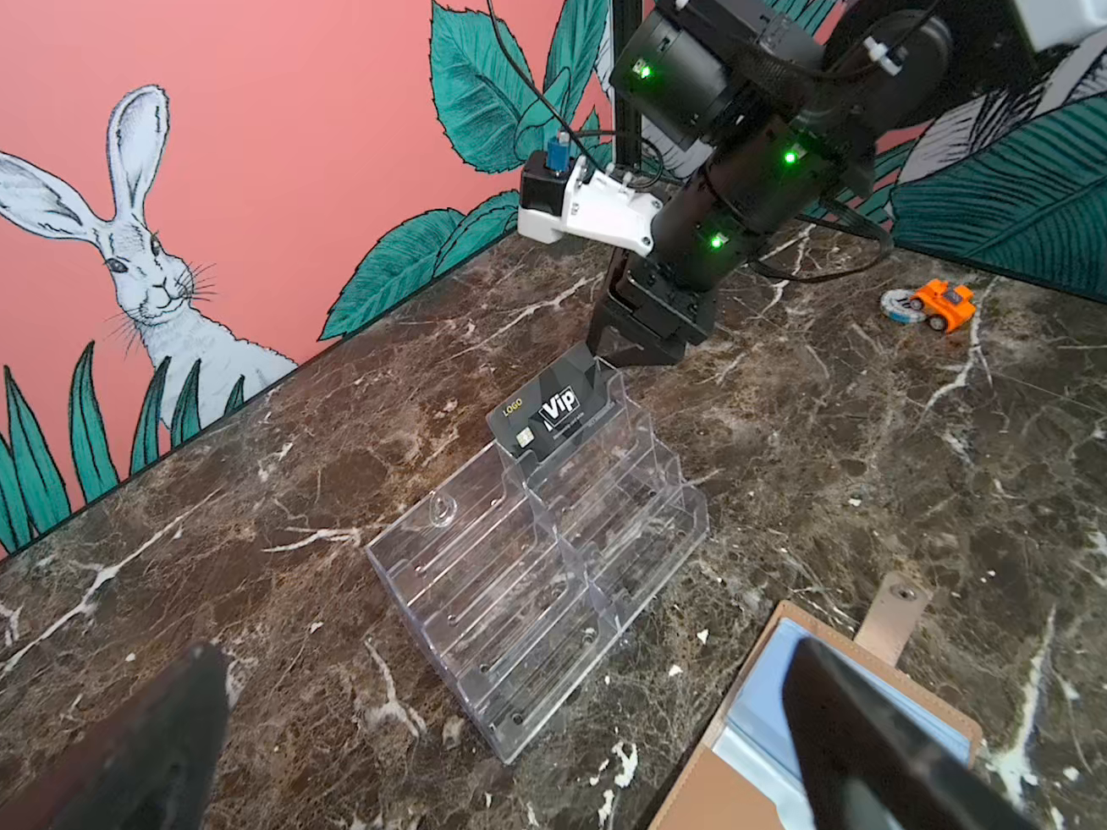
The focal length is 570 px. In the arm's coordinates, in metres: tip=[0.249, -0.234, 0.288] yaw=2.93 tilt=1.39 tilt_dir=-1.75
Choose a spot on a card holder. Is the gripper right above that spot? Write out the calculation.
Card holder: pixel (740, 805)
Where the gripper would land: below the image
Error right in the image ≈ 0.082 m
Error up in the image ≈ 0.051 m
Image right, in the arm's axes = (cos(yaw), sin(yaw)) = (cos(2.93), sin(2.93)) = (-0.978, 0.210)
Image up, in the arm's axes = (-sin(yaw), cos(yaw)) = (-0.210, -0.978)
Move = error right × image right + error up × image up = 0.082 × (-0.978, 0.210) + 0.051 × (-0.210, -0.978) = (-0.091, -0.033) m
Goal = tip + move = (0.249, -0.234) + (-0.091, -0.033) = (0.158, -0.267) m
Length of the move = √((-0.091)² + (-0.033)²) = 0.097 m
Lined up (within 0.02 m)? 0.097 ≥ 0.02, so no
